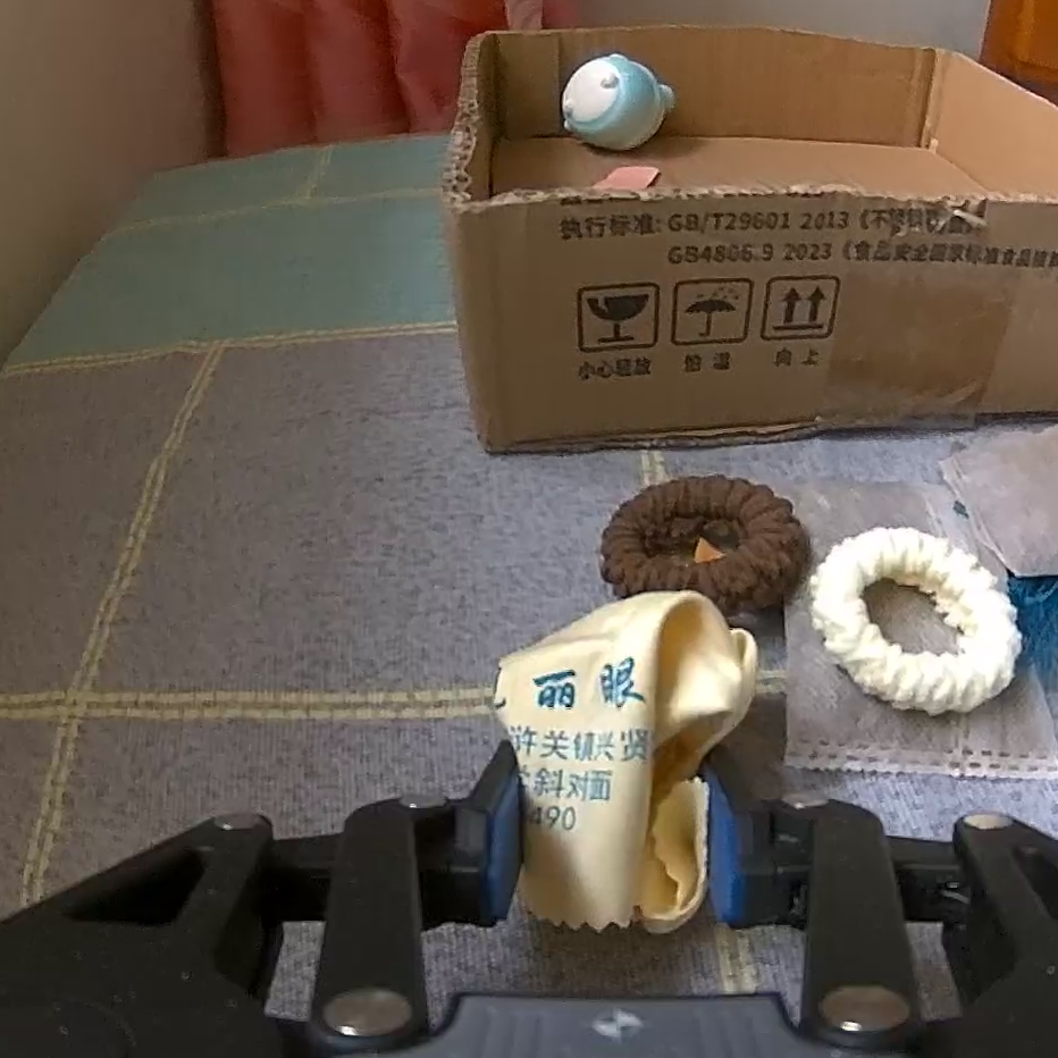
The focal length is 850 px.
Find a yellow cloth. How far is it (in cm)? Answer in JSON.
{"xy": [628, 741], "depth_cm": 12.1}
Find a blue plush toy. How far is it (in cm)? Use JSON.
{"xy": [612, 98], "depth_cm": 34.4}
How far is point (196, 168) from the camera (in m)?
0.404
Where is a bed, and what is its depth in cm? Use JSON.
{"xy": [171, 538], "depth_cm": 21.3}
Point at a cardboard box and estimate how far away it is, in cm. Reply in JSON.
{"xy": [850, 310], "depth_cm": 21.6}
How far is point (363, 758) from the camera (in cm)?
17.2
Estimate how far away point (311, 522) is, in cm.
21.8
